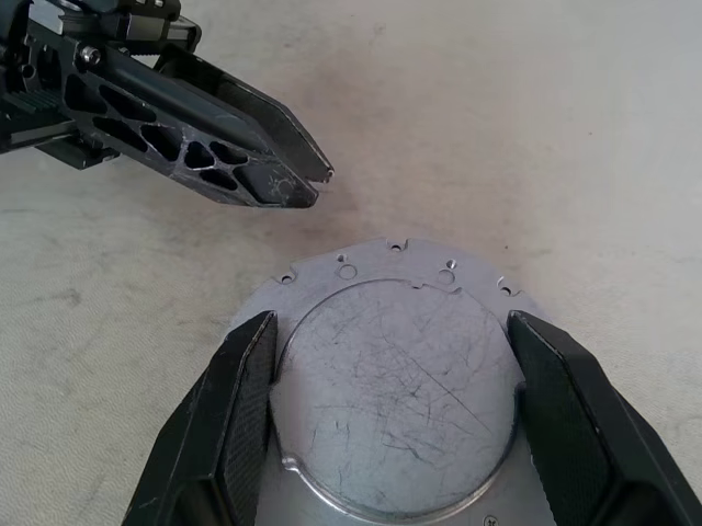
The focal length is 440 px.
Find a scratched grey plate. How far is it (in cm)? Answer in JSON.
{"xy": [400, 375], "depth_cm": 9.5}
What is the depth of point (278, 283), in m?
0.115
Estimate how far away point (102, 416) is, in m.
0.118
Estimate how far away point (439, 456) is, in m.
0.087
